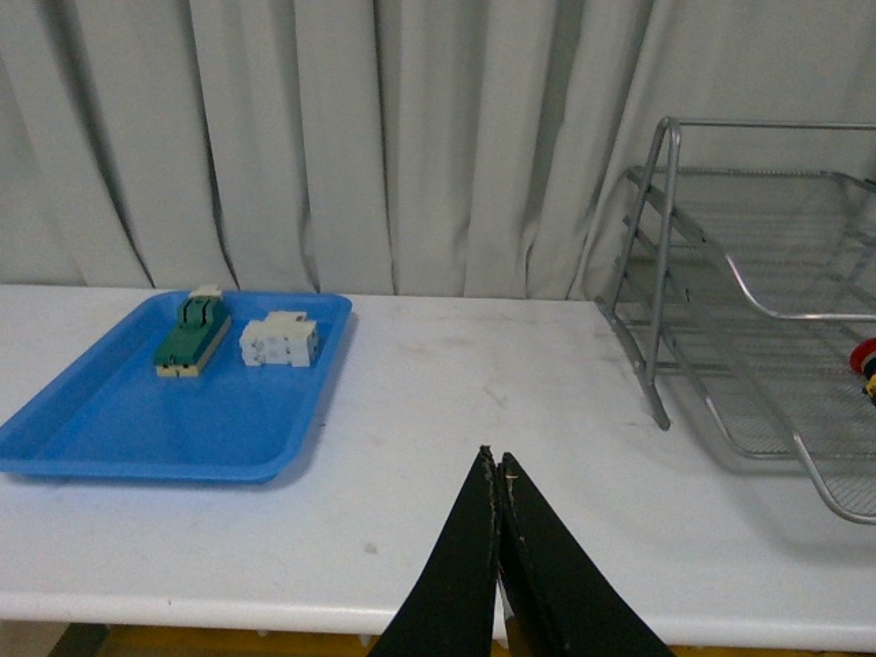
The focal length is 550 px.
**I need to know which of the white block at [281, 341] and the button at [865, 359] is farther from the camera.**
The white block is deeper.

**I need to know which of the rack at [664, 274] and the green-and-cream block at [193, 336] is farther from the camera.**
The green-and-cream block is deeper.

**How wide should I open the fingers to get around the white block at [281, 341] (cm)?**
It's about 8.5 cm across.

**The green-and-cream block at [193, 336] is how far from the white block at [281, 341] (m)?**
Around 0.115 m, point to point.

